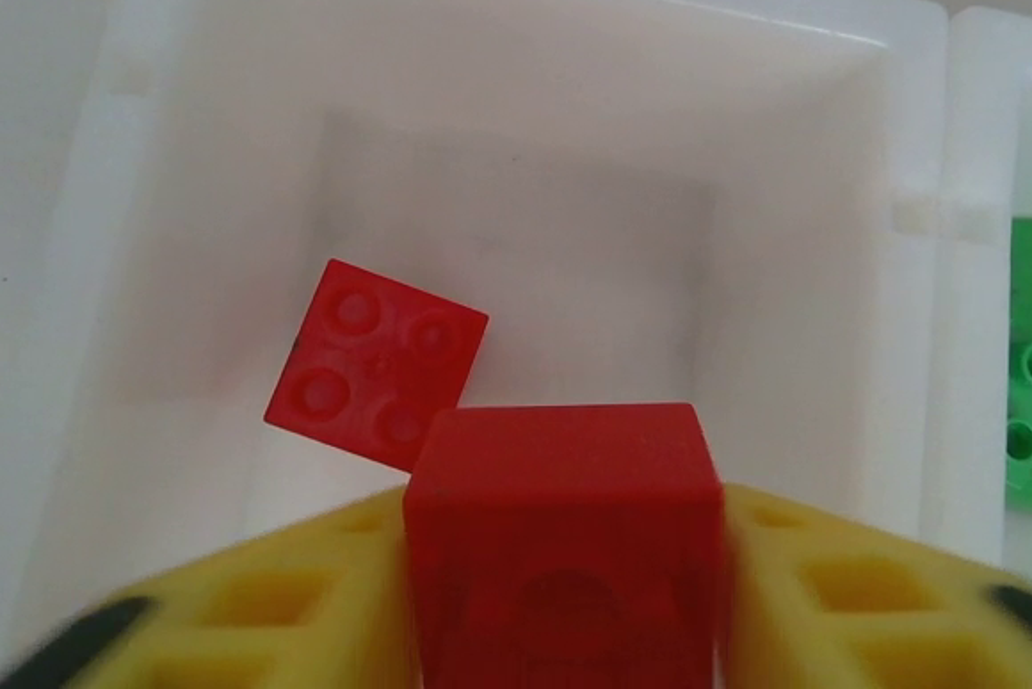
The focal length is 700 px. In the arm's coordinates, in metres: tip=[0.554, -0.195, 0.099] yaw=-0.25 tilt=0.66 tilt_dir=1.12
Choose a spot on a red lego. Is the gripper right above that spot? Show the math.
Red lego: at (563, 504)
Spot straight below the gripper: (567, 521)
Gap right in the picture ≈ -0.005 m
Gap up in the picture ≈ 0.006 m
Picture right, in the arm's axes = (cos(yaw), sin(yaw)) = (cos(-0.25), sin(-0.25)) = (0.969, -0.247)
Picture up, in the arm's axes = (-sin(yaw), cos(yaw)) = (0.247, 0.969)
Move = gap right × picture right + gap up × picture up = -0.005 × (0.969, -0.247) + 0.006 × (0.247, 0.969) = (-0.003, 0.007) m
Goal = tip + move = (0.554, -0.195) + (-0.003, 0.007) = (0.551, -0.188) m
Length of the move = √((-0.003)² + 0.007²) = 0.008 m
Lined up (within 0.02 m)? 0.008 < 0.02, so yes
